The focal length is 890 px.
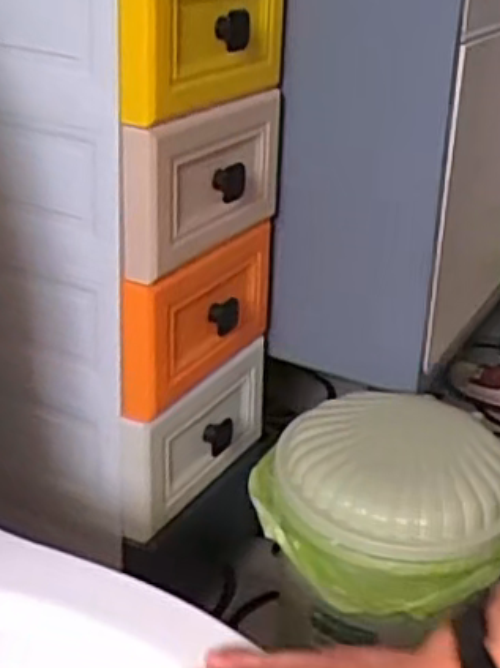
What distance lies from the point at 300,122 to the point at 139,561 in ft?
1.888

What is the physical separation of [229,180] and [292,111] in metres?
0.148

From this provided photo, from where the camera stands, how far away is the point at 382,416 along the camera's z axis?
887 mm

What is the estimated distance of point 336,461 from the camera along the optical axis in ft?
2.777

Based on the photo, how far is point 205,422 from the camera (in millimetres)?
1003

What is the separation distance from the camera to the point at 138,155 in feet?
2.555

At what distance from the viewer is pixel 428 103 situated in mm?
972

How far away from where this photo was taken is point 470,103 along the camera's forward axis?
1377mm

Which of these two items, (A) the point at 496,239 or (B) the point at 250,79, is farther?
(A) the point at 496,239

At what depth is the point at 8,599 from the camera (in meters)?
0.609

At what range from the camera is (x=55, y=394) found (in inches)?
36.64

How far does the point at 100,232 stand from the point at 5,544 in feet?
1.014

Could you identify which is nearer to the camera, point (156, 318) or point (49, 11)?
point (49, 11)

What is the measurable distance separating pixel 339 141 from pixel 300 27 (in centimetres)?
14.1

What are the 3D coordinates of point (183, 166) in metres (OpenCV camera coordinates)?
(-0.061, -0.156, 0.819)

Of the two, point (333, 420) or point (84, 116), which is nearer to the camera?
point (84, 116)

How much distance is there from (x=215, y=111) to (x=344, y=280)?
30.5cm

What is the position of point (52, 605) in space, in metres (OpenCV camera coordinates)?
(-0.128, 0.177, 0.610)

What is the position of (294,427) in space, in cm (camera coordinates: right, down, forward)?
(4.7, 9.4, 92.3)

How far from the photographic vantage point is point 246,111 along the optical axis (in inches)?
34.98

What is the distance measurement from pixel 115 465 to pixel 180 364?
12.5 cm

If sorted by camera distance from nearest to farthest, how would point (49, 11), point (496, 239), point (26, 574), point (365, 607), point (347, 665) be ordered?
point (347, 665)
point (26, 574)
point (49, 11)
point (365, 607)
point (496, 239)

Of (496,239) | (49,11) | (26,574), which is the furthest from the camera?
(496,239)
